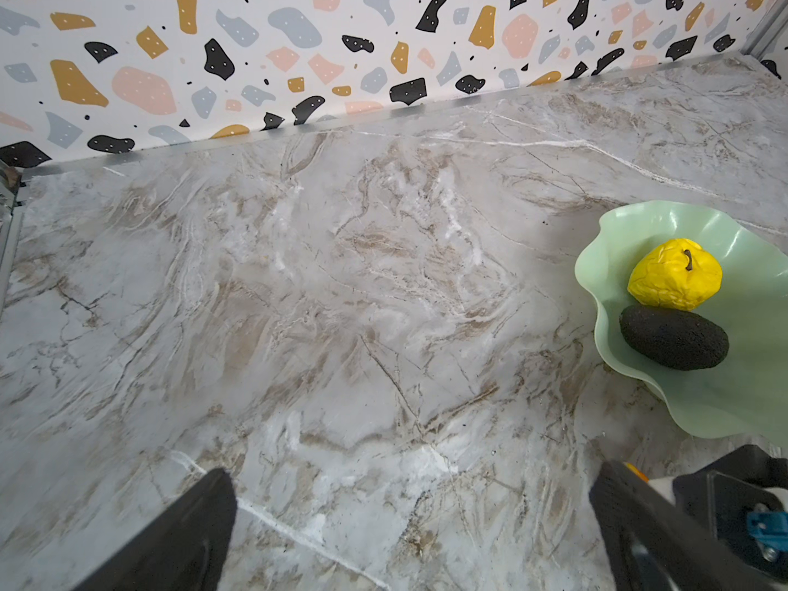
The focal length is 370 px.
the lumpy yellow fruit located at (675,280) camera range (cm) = 33.7
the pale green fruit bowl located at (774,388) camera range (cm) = 32.5
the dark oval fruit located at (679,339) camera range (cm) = 32.8
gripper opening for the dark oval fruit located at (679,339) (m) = 0.049
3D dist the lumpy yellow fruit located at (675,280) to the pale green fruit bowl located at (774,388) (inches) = 4.7
